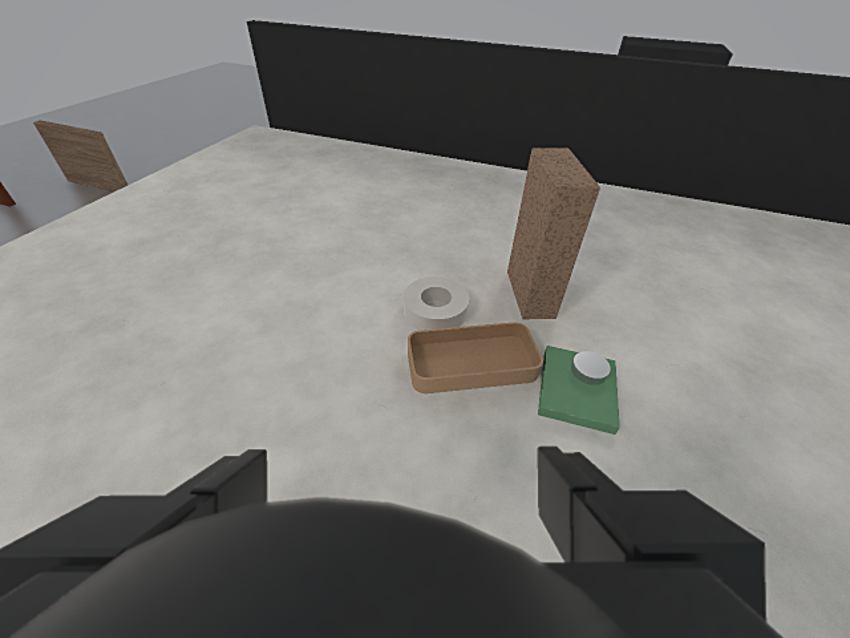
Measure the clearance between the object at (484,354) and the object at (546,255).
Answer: 0.03 meters
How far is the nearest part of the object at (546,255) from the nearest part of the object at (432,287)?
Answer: 0.06 meters
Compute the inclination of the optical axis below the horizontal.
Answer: 43°
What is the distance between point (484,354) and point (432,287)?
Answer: 0.09 meters
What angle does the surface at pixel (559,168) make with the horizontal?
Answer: 0°
